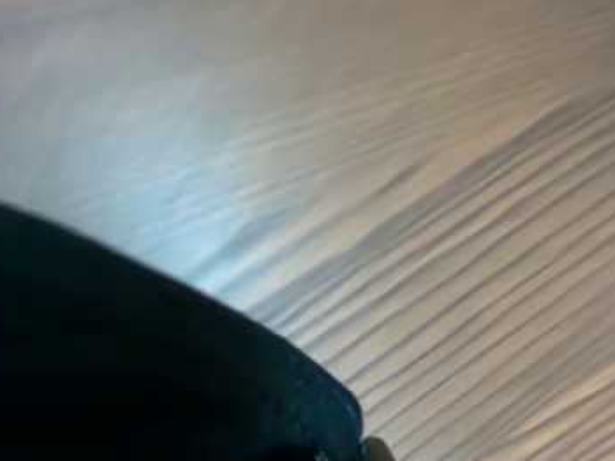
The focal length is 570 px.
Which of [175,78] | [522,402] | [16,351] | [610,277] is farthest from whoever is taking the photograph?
[610,277]

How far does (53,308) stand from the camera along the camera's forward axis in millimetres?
190

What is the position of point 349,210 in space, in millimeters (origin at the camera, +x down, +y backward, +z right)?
(-8, -223, 17)

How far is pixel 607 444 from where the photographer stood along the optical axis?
9.69 inches

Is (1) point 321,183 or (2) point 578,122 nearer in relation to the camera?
(1) point 321,183

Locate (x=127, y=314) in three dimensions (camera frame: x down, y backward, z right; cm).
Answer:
(2.8, -19.5, -6.0)

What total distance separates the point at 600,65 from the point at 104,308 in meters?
0.26

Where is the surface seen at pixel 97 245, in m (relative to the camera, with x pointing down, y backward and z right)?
(0.005, -0.192, -0.069)

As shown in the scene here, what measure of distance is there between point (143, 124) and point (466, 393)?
160 mm

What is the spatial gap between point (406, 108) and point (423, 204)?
0.135ft

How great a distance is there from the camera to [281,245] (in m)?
0.21

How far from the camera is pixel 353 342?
0.704ft

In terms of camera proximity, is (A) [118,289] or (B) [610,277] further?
(B) [610,277]

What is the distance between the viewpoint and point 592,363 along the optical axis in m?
0.25

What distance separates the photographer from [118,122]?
0.658 feet

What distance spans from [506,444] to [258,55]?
0.18 metres

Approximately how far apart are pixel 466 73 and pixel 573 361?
0.14m

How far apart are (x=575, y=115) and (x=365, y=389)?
0.17 m

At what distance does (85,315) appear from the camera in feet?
0.63

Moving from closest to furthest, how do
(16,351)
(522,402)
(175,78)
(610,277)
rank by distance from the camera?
(16,351) < (175,78) < (522,402) < (610,277)

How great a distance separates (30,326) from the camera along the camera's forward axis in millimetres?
188

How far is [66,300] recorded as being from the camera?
0.19 meters

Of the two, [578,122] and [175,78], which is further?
[578,122]
